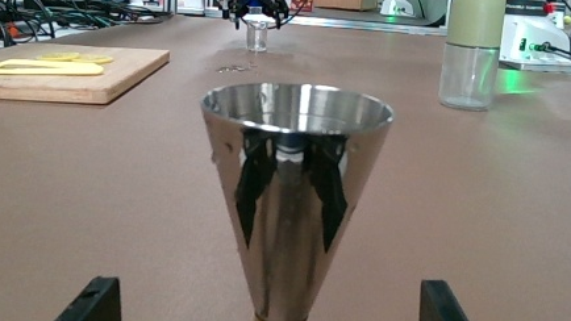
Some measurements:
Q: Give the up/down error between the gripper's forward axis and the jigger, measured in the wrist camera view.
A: 5.5 cm up
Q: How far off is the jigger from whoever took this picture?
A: 11.4 cm
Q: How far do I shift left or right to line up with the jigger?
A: 0.8 cm to the right
